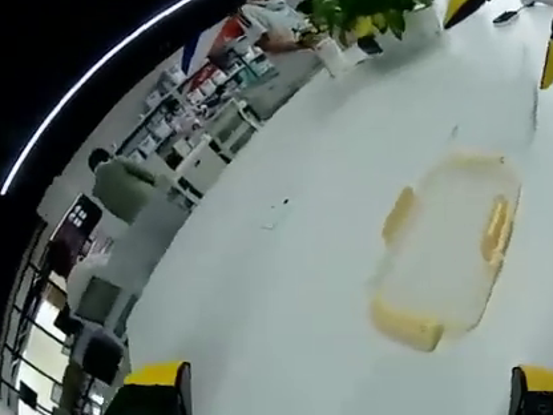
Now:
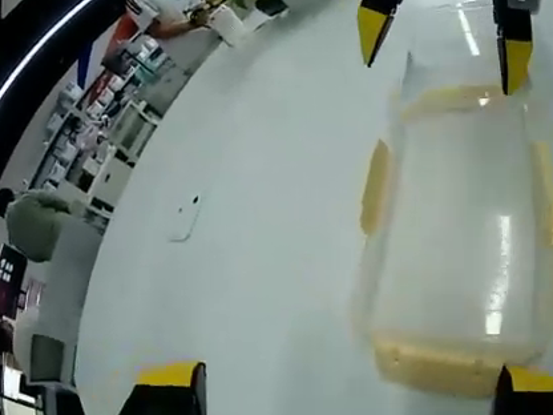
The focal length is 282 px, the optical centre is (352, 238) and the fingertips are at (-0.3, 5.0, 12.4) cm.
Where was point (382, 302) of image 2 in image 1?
[385, 287]
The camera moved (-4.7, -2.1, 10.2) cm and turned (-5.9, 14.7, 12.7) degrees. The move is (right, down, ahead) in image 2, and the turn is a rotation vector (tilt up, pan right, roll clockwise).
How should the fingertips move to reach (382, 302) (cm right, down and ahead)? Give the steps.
Match in image 1: (385, 287)
Lens distortion: small
With the camera's turn undone = (385, 287) rotated by (5.9, -14.7, -12.7) degrees = (319, 257)
Disparity in x = 319 - 382 = -63 px
Pixels from centre = 319 - 352 = -33 px
Depth = (focal length * move right - pixels from centre * move ahead) / disparity = (282 * (-4.7) - (-33) * 10.2) / (-63) = (-1325.4 - (-336.6)) / (-63) = -988.8 / (-63) = 15.7 cm
Right of the camera = (x - centre x) * depth / focal length = (382 - 352) * 15.7 / 282 = 1.7 cm
Down from the camera = (y - centre y) * depth / focal length = (302 - 238) * 15.7 / 282 = 3.6 cm
From the fingertips = (right, down, depth) - fingertips = (1.7, 3.6, 15.7) - (-0.3, 5.0, 12.4) = (2.0, -1.4, 3.3) cm
Would the fingertips close on that exact spot? no
